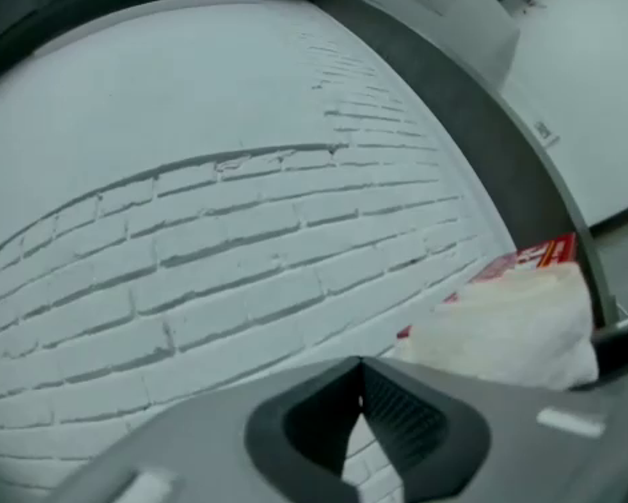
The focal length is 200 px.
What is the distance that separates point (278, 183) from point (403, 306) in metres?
0.325

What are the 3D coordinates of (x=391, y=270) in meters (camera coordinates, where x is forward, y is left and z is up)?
(0.356, -0.144, -0.035)

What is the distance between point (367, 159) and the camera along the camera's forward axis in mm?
446

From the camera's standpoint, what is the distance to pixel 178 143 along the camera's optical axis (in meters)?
0.352

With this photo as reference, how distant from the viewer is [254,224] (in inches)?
13.08

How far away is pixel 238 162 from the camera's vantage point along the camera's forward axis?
14.44 inches

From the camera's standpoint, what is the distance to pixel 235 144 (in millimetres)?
377

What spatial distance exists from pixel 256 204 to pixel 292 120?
0.245 meters

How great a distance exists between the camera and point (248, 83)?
45.6 cm

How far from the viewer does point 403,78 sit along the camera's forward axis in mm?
634

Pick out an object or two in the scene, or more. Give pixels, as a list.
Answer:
- red box [538, 254]
- cloth [518, 327]

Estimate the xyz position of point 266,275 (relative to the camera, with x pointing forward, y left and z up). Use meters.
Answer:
(0.309, 0.074, -0.036)

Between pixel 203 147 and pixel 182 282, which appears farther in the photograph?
pixel 203 147

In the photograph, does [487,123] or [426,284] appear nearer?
[426,284]

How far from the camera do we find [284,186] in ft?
1.215

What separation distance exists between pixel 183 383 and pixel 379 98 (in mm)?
886

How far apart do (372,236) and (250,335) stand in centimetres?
27.2

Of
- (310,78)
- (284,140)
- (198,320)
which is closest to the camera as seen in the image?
(198,320)
